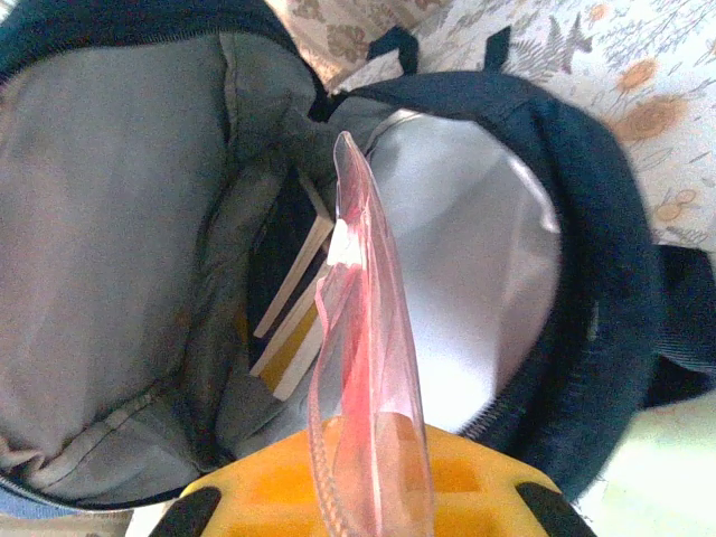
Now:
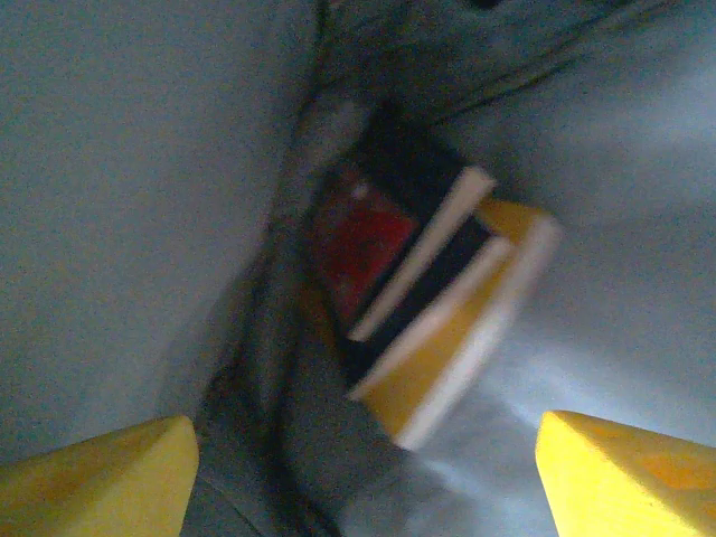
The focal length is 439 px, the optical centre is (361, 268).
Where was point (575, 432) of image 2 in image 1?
on the gripper
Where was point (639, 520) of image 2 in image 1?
on the gripper
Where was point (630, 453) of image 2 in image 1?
on the gripper
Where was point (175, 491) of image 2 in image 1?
on the gripper
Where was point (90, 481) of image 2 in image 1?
on the gripper
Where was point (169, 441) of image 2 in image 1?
on the gripper
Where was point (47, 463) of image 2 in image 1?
on the gripper
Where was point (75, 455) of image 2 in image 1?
on the gripper
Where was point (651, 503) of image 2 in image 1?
on the gripper
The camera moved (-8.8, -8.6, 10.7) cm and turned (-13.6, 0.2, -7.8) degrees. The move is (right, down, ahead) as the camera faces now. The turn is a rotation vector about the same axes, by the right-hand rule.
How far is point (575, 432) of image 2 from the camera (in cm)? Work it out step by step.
Match in image 1: it moves with the camera, so can't triangulate
Estimated depth ≈ 7.9 cm
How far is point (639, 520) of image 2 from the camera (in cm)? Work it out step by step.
Match in image 1: it moves with the camera, so can't triangulate
Estimated depth ≈ 6.2 cm
